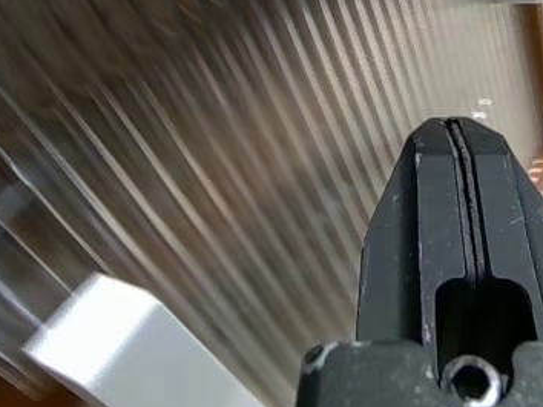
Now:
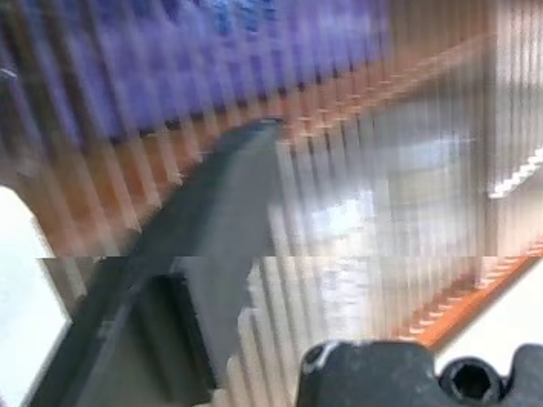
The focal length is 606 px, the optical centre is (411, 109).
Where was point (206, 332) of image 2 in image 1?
on the gripper
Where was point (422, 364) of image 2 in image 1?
on the gripper
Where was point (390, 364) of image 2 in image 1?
on the gripper
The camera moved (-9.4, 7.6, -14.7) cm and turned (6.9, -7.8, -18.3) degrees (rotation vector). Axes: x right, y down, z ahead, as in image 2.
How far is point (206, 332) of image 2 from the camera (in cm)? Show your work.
Match in image 1: it moves with the camera, so can't triangulate
Estimated depth ~ 7.5 cm
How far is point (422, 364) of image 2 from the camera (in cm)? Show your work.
Match in image 1: it moves with the camera, so can't triangulate
Estimated depth ~ 6.1 cm
